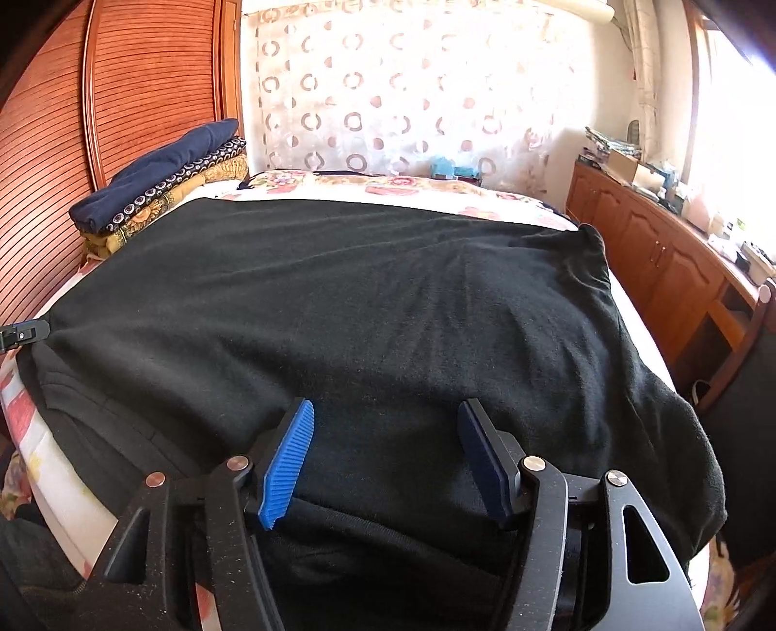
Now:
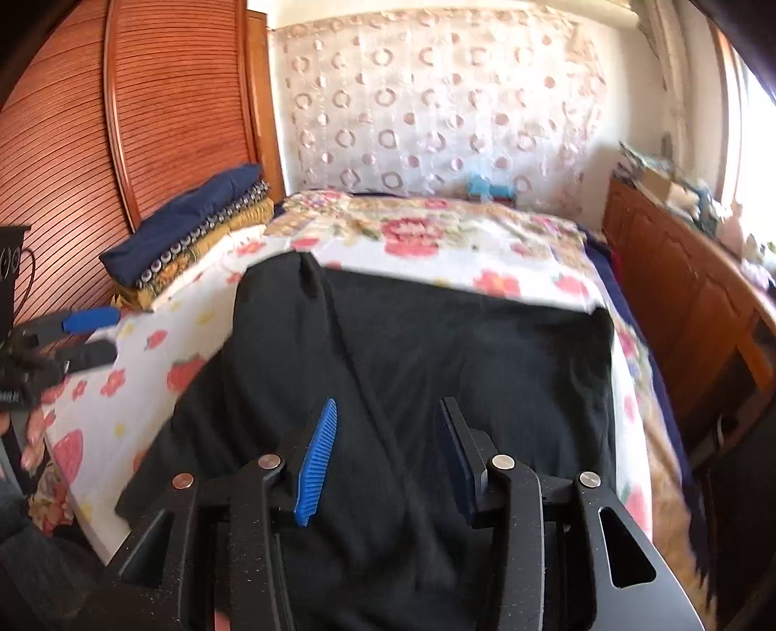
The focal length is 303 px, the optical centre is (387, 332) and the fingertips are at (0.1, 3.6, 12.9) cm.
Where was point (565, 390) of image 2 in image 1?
[568, 288]
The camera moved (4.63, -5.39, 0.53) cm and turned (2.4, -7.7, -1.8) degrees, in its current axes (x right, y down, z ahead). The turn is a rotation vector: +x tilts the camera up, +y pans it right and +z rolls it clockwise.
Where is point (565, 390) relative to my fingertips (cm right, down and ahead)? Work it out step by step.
In image 1: (568, 288)
Lens distortion: too large to triangulate
Depth ~ 17.1 cm
Right of the camera ~ 11.7 cm
Down from the camera ~ 3.8 cm
From the fingertips = (right, down, depth) - fingertips = (11.7, 3.8, 17.1) - (0.1, 3.6, 12.9) = (11.6, 0.2, 4.2) cm
If I closed now, would that point be between the fingertips? no
